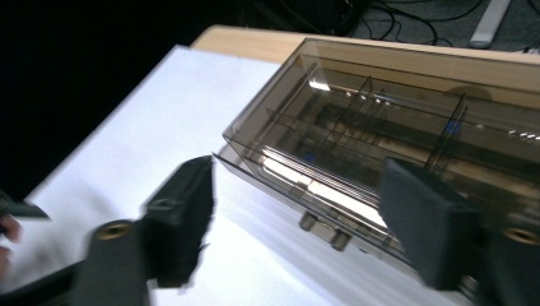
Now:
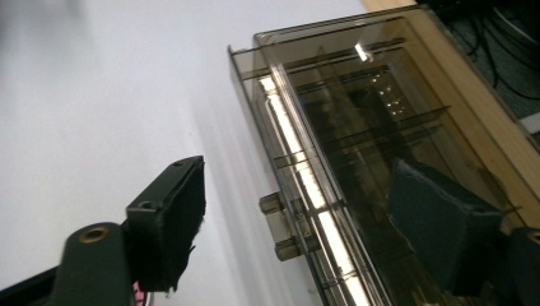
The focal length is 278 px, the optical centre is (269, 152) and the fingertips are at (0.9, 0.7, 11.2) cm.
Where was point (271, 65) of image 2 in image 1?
[247, 143]
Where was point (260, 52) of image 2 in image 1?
[234, 141]
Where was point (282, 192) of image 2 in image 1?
[310, 209]
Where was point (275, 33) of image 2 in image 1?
[233, 123]
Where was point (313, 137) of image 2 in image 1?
[309, 164]
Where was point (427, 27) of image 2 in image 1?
[320, 49]
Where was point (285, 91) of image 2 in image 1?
[271, 152]
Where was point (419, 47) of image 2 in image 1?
[328, 61]
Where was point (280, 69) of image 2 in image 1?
[254, 141]
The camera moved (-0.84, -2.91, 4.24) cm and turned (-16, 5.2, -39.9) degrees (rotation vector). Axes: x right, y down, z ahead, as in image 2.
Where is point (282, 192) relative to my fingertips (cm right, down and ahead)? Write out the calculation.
Same point in image 1: (310, 209)
Lens distortion: small
With the camera's turn undone = (310, 209) rotated by (16, -5.2, 39.9) degrees = (267, 141)
Disparity in y = 141 - 192 = -51 px
Pixels from centre = 141 - 152 = -11 px
Depth = (focal length · move down - pixels from centre · move ahead) / disparity = (278 · (-2.91) - (-11) · 4.24) / (-51) = (-808.98 - (-46.64)) / (-51) = -762.34 / (-51) = 14.9 cm
Right of the camera = (x - centre x) · depth / focal length = (282 - 269) · 14.9 / 278 = 0.7 cm
Down from the camera = (y - centre y) · depth / focal length = (192 - 152) · 14.9 / 278 = 2.1 cm
Offset = (right, down, depth) - fingertips = (0.7, 2.1, 14.9) - (0.9, 0.7, 11.2) = (-0.2, 1.4, 3.7) cm
Between the fingers? no
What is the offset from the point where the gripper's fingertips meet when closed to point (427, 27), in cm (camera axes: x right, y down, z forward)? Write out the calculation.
Same point in image 1: (320, 49)
Lens distortion: small
With the camera's turn undone = (320, 49) rotated by (16, -5.2, 39.9) degrees = (388, 17)
Disparity in x = 388 - 427 = -39 px
Pixels from centre = 388 - 269 = 119 px
Depth = (focal length · move right - pixels from centre · move ahead) / disparity = (278 · (-0.84) - 119 · 4.24) / (-39) = (-233.52 - 504.56) / (-39) = -738.08 / (-39) = 18.9 cm
Right of the camera = (x - centre x) · depth / focal length = (427 - 269) · 18.9 / 278 = 10.7 cm
Down from the camera = (y - centre y) · depth / focal length = (27 - 152) · 18.9 / 278 = -8.5 cm
Offset = (right, down, depth) - fingertips = (10.7, -8.5, 18.9) - (0.9, 0.7, 11.2) = (9.8, -9.2, 7.7) cm
Between the fingers? no
